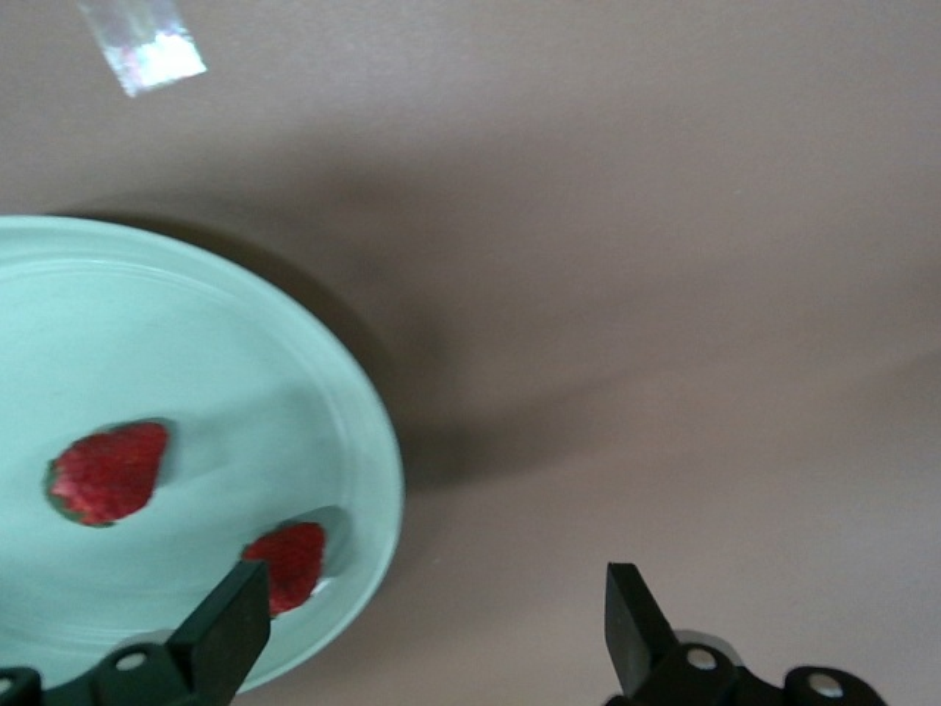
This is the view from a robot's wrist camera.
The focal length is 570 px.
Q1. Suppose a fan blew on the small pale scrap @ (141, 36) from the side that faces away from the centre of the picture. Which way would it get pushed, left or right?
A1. right

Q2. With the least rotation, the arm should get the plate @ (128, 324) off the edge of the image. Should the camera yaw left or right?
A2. right

